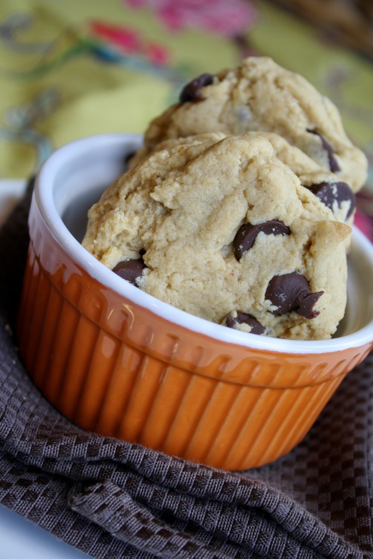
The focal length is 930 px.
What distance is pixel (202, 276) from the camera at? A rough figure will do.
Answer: around 8 inches
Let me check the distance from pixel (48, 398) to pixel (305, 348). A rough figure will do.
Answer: around 3 inches
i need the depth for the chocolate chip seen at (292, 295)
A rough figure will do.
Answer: around 8 inches
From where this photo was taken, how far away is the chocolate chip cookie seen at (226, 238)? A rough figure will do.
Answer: around 8 inches
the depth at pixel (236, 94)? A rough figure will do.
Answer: around 10 inches
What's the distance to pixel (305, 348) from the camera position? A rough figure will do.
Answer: around 8 inches
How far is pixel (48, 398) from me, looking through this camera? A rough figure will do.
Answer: around 9 inches
